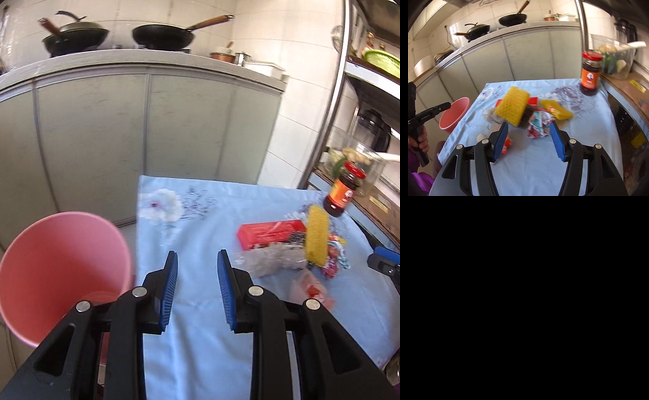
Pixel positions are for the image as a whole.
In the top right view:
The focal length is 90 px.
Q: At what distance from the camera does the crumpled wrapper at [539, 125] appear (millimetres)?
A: 184
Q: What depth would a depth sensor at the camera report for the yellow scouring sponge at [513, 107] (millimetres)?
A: 199
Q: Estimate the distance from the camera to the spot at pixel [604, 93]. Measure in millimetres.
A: 248
